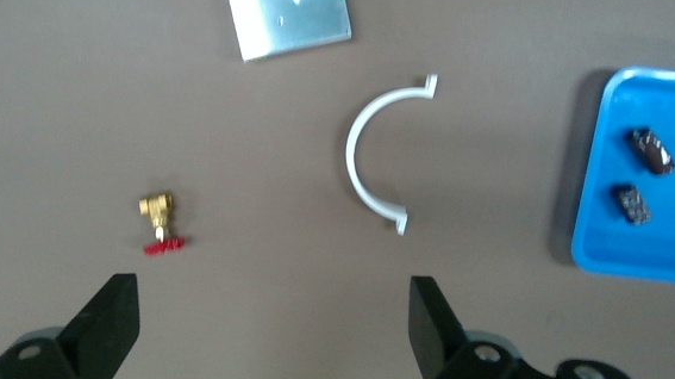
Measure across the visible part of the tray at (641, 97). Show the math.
Actual span ≈ 26.4 cm
Opposite edges: (625, 68), (625, 274)
Apparent span = 274 - 68 = 206 px
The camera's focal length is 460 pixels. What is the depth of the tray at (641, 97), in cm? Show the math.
Depth = focal length × actual span / apparent span = 460 × 26.4 / 206 = 59.0 cm
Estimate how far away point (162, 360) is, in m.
0.62
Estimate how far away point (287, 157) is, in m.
0.59
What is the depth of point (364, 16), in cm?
57.1
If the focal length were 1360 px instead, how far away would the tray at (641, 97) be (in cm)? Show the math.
Depth = focal length × actual span / apparent span = 1360 × 26.4 / 206 = 174.3 cm
